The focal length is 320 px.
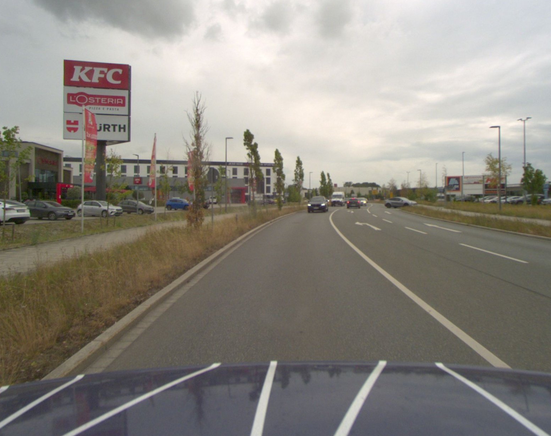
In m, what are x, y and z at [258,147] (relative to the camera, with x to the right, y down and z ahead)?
(-1.22, -5.06, 22.72)

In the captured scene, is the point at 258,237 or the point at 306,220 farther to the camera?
the point at 306,220

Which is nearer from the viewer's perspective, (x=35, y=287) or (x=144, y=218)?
(x=35, y=287)

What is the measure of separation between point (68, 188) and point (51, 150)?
447 inches

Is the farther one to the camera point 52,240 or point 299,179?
point 299,179

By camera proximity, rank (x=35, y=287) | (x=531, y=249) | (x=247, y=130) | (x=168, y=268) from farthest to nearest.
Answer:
1. (x=247, y=130)
2. (x=531, y=249)
3. (x=168, y=268)
4. (x=35, y=287)

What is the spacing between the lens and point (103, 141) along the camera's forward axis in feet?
143

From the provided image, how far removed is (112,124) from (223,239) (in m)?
39.4

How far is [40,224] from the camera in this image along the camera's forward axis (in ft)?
66.9

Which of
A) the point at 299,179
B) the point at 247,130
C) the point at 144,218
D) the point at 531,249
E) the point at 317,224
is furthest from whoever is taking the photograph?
the point at 299,179

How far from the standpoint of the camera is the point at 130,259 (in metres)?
8.22

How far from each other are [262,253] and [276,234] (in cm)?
485

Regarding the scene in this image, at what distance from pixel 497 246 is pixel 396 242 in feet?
10.7

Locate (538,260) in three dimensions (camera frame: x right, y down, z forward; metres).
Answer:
(6.93, 1.09, 8.60)

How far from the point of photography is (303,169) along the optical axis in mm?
43490

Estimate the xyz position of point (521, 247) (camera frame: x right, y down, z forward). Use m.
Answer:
(8.20, 0.97, 10.89)

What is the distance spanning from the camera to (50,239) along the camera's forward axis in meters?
11.6

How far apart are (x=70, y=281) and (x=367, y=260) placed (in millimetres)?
6650

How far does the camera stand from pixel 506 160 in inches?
1175

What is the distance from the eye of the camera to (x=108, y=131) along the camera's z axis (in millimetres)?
42427

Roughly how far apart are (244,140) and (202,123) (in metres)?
11.1

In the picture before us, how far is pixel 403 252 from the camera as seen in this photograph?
380 inches

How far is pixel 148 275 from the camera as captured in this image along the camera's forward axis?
6540 mm
